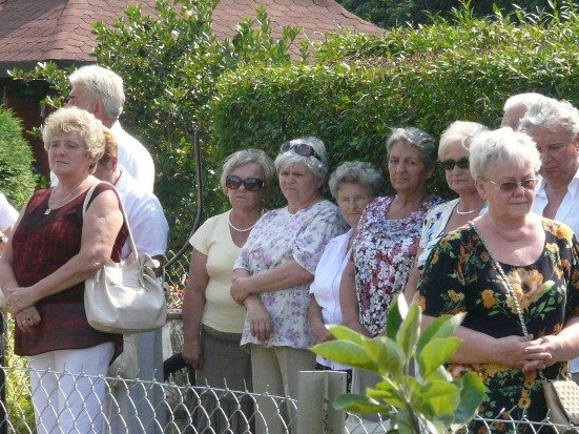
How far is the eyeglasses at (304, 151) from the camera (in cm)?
1261.7
